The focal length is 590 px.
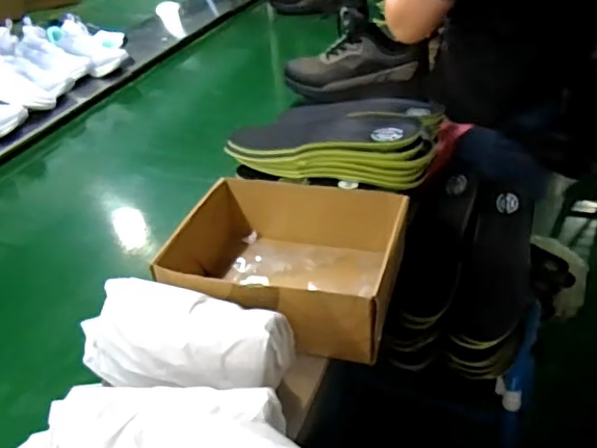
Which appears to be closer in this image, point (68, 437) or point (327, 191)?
point (68, 437)

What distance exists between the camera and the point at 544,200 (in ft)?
6.912

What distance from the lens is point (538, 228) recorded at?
1991 millimetres

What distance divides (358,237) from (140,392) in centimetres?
41.7

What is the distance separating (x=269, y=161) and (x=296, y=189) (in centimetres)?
5.4

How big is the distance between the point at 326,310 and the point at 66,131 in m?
0.919

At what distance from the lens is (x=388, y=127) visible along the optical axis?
0.803 m

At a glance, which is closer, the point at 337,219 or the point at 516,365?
the point at 337,219

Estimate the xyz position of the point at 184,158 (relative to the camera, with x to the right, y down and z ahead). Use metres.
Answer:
(-0.229, -0.127, 1.183)

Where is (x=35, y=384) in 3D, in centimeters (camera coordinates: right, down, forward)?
(-31.6, 19.4, 69.3)

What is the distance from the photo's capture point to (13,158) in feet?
3.943

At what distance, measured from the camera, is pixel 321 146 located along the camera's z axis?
79.6 centimetres

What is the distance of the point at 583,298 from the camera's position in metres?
1.658

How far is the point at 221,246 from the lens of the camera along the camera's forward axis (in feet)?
2.668

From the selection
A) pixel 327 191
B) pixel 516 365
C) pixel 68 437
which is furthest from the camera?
pixel 516 365

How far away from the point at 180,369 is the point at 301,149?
0.360 metres

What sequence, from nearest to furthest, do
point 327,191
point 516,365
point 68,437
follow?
point 68,437
point 327,191
point 516,365

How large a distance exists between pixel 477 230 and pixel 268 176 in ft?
1.235

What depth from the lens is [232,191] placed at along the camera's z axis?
32.63 inches

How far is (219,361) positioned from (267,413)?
106 mm

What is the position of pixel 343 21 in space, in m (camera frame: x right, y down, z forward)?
(0.089, -0.402, 1.211)

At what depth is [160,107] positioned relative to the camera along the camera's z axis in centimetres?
128.8
